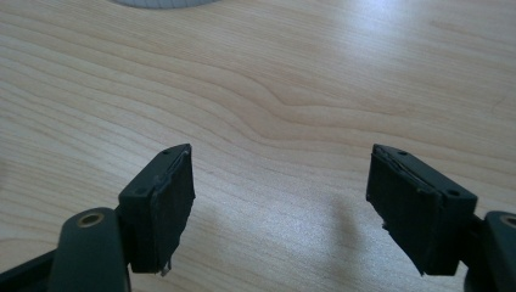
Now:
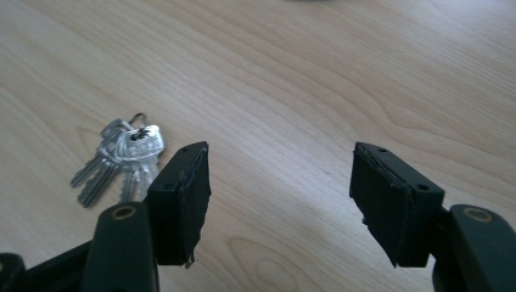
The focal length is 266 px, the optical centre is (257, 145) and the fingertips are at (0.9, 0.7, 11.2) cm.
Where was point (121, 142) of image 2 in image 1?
out of view
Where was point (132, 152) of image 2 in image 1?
out of view
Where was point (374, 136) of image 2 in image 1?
[263, 121]
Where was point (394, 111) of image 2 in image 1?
[283, 91]
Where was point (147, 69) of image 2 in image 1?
out of view
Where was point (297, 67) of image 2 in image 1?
[171, 67]
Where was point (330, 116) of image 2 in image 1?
[210, 109]
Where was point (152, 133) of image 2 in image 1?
out of view
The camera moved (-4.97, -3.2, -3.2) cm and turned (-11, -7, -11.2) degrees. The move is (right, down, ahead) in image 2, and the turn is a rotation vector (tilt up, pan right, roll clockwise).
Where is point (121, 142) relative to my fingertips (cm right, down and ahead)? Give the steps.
Match in image 1: out of view, so can't triangulate
Estimated depth ≈ 17.0 cm
Right of the camera = (x - centre x) × depth / focal length = (121 - 257) × 17.0 / 266 = -8.7 cm
Down from the camera = (y - centre y) × depth / focal length = (142 - 145) × 17.0 / 266 = -0.2 cm
From the fingertips = (right, down, depth) - fingertips = (-8.7, -0.2, 17.0) - (0.9, 0.7, 11.2) = (-9.6, -0.9, 5.8) cm
Would closing now pinch that exact spot? no
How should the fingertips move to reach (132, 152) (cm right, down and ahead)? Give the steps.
Match in image 1: out of view, so can't triangulate
Estimated depth ≈ 16.7 cm
Right of the camera = (x - centre x) × depth / focal length = (132 - 257) × 16.7 / 266 = -7.8 cm
Down from the camera = (y - centre y) × depth / focal length = (152 - 145) × 16.7 / 266 = 0.4 cm
From the fingertips = (right, down, depth) - fingertips = (-7.8, 0.4, 16.7) - (0.9, 0.7, 11.2) = (-8.7, -0.3, 5.5) cm
Would closing now pinch that exact spot? no
